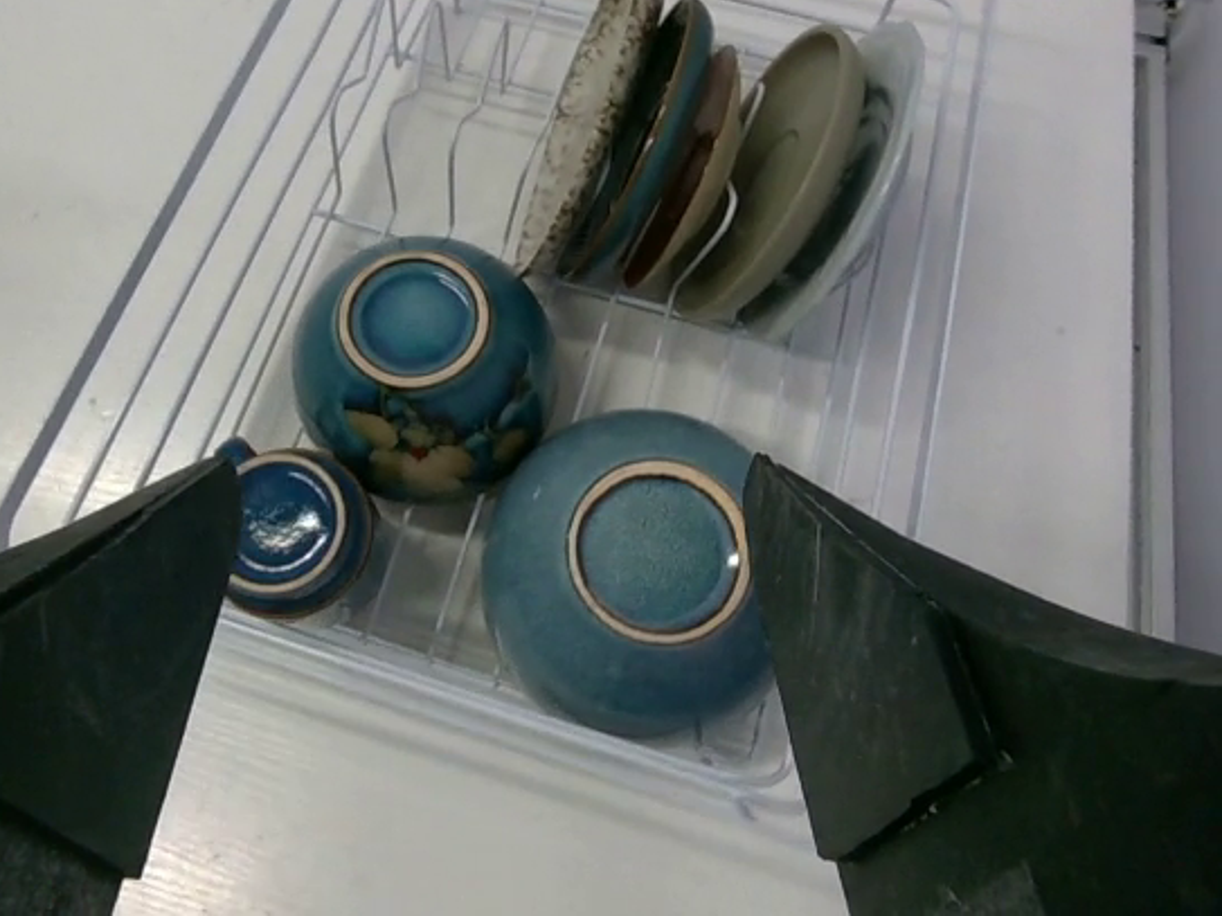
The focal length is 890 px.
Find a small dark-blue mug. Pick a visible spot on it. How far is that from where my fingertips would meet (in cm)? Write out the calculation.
Where the fingertips would meet: at (487, 481), depth ≈ 14.9 cm
Small dark-blue mug: at (289, 530), depth ≈ 31.3 cm
Ahead = object depth − fingertip depth = 31.3 − 14.9 = 16.4 cm
Right of the fingertips ≈ -7.6 cm
Down from the fingertips ≈ 3.8 cm
Straight-line distance = √(ahead² + right² + down²) = √(16.4² + (-7.6)² + 3.8²) = 18.5 cm
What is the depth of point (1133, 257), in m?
0.47
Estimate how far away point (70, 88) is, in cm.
51.8
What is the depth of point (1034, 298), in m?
0.46
